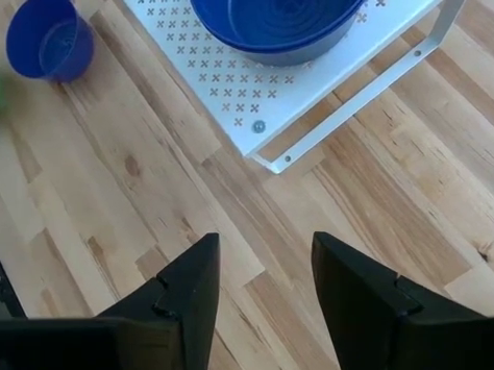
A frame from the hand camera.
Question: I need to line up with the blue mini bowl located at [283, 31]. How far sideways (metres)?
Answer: My estimate is 0.021 m right.

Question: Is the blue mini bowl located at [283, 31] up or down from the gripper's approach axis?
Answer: Move up.

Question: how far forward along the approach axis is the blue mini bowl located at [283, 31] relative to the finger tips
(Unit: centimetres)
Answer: 16.5 cm more.

